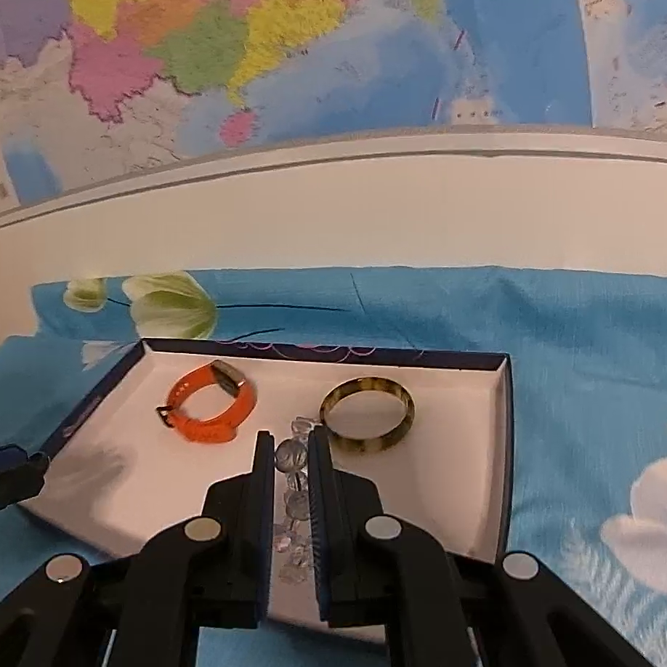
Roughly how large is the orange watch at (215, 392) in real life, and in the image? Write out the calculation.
True size ≈ 6.2 cm
Endpoints: (185, 438), (233, 367)
Apparent size = √((233 - 185)² + (438 - 367)²) = 86 px
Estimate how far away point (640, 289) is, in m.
0.262
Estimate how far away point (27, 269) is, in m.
0.577
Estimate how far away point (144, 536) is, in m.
0.239
